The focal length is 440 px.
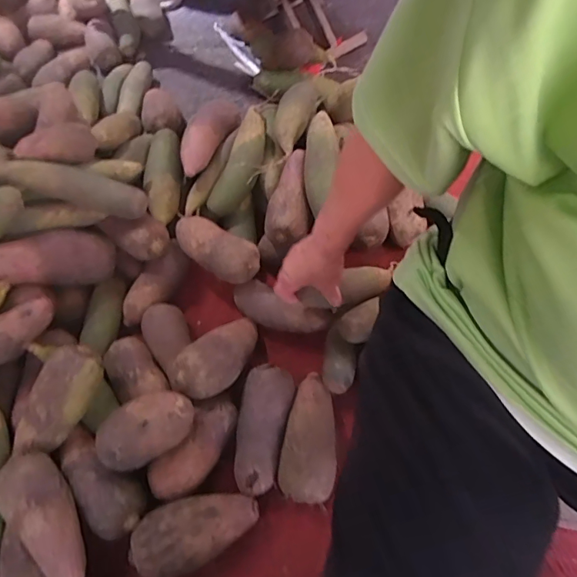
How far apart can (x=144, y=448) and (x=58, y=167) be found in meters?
0.43

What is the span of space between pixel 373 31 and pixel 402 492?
3.752 feet

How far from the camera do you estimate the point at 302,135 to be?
2.541ft

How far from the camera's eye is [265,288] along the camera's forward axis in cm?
69.9

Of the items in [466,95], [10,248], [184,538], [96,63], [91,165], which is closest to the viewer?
[466,95]

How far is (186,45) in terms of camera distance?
109.5 cm

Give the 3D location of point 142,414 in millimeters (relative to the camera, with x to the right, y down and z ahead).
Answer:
(-177, 153, 535)

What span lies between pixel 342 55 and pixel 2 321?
910mm

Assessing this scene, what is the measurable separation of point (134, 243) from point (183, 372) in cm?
23.4

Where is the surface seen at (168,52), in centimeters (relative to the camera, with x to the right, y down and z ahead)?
(-28.8, -56.6, 107.4)

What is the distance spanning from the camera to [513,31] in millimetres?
173

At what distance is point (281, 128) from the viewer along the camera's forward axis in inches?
29.10

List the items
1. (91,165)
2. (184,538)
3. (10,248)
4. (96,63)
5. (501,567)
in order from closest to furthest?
(501,567)
(184,538)
(10,248)
(91,165)
(96,63)

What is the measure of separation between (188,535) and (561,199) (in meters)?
0.52

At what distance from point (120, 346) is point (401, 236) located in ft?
1.60

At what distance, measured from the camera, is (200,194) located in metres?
0.75

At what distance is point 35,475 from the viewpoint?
514 millimetres

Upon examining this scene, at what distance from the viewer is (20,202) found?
61.3 cm

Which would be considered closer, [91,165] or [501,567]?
[501,567]

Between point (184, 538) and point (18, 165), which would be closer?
point (184, 538)

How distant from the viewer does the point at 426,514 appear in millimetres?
310

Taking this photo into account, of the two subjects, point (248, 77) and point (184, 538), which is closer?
point (184, 538)

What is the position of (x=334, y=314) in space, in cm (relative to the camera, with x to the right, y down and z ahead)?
(6.9, 3.9, 67.2)
